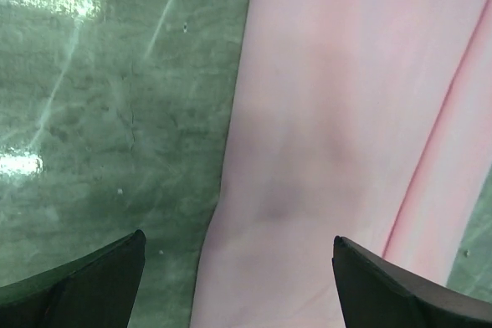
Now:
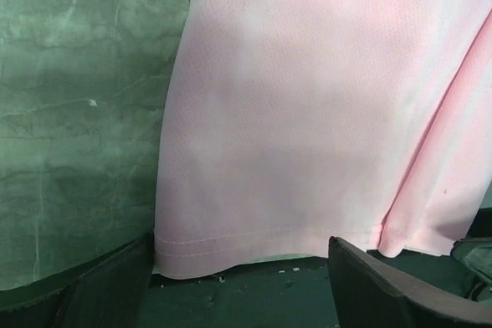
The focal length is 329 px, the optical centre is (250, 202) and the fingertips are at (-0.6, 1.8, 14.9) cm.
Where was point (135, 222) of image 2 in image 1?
[181, 319]
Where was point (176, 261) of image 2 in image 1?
out of view
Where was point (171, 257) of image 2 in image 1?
out of view
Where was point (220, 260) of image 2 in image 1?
out of view
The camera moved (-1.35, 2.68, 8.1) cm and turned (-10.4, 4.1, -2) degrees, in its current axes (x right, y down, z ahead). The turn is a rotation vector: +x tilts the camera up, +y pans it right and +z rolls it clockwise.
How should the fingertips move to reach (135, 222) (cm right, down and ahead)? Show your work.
In image 1: (181, 319)
Lens distortion: small
With the camera's turn undone = (181, 319) rotated by (10.4, -4.1, 2) degrees = (157, 254)
Shift in y = 254 − 222 = 32 px
Pixels from centre = 254 − 202 = 52 px
Depth = (focal length × move down − pixels from centre × move ahead) ÷ shift = (329 × 2.68 − 52 × 8.1) ÷ 32 = (881.72 − 421.2) ÷ 32 = 460.52 ÷ 32 = 14.4 cm
Right of the camera = (x − centre x) × depth ÷ focal length = (135 − 250) × 14.4 ÷ 329 = -5.0 cm
Down from the camera = (y − centre y) × depth ÷ focal length = (222 − 202) × 14.4 ÷ 329 = 0.9 cm
Offset = (right, down, depth) − fingertips = (-5.0, 0.9, 14.4) − (-0.6, 1.8, 14.9) = (-4.4, -0.9, -0.5) cm
Between the fingers? maybe
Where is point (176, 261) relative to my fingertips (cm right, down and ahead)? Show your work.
In image 1: out of view, so can't triangulate
Estimated depth ≈ 15.2 cm
Right of the camera = (x − centre x) × depth ÷ focal length = (176 − 250) × 15.2 ÷ 329 = -3.4 cm
Down from the camera = (y − centre y) × depth ÷ focal length = (261 − 202) × 15.2 ÷ 329 = 2.7 cm
Offset = (right, down, depth) − fingertips = (-3.4, 2.7, 15.2) − (-0.6, 1.8, 14.9) = (-2.8, 0.9, 0.3) cm
Between the fingers? maybe
